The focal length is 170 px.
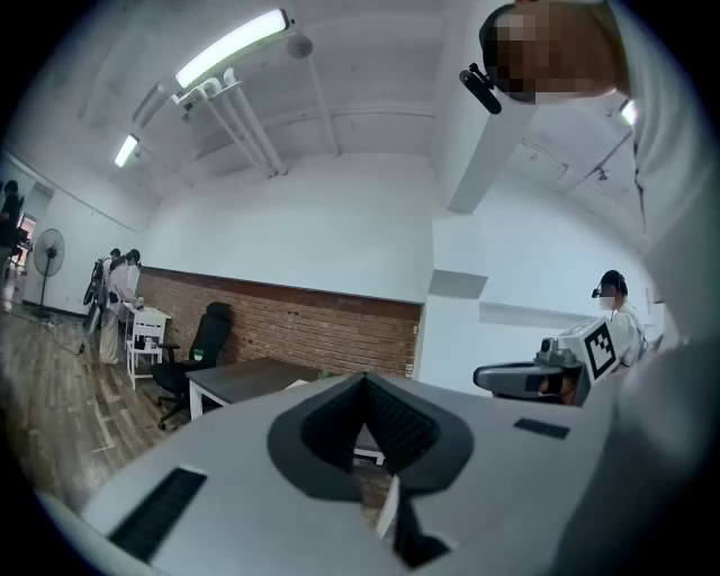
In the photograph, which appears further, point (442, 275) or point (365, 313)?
point (365, 313)

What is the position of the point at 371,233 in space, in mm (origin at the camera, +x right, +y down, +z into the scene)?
(101, -470, 1422)

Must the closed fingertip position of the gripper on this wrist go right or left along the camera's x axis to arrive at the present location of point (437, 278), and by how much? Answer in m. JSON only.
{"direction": "right", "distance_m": 0.520}

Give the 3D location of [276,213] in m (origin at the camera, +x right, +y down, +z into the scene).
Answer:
(-0.895, -0.798, 1.619)

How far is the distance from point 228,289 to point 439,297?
2.119m

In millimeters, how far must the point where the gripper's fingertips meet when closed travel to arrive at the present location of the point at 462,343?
1243

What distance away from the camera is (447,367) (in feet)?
3.410

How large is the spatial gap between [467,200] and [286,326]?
71.52 inches

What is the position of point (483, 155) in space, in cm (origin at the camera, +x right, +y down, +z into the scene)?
(68.2, -73.3, 67.3)

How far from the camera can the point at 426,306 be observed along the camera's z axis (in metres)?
1.167

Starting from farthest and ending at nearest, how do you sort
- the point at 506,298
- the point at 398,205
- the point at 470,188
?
the point at 398,205 > the point at 506,298 > the point at 470,188

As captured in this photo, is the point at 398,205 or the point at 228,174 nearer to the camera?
the point at 398,205

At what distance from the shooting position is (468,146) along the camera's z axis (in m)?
0.713

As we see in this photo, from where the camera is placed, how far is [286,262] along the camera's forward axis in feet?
4.794

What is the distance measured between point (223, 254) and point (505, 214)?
117.32 inches

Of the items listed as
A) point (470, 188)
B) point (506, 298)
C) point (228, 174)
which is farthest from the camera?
point (228, 174)

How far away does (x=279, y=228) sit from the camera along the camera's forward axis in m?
1.562

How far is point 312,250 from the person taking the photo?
145.5 cm

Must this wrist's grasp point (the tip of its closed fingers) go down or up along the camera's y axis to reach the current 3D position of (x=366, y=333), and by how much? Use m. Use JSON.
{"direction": "down", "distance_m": 0.327}

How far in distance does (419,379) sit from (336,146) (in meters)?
2.438

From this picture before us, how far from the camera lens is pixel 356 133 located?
4.778 ft

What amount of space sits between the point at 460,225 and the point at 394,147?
1.254 m

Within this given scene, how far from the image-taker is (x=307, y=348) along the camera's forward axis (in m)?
1.399

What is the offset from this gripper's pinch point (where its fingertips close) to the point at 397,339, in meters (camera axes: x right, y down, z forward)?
(0.298, 0.367, 1.219)

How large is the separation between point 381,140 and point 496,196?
53.04 inches

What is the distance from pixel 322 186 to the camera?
1.627 metres
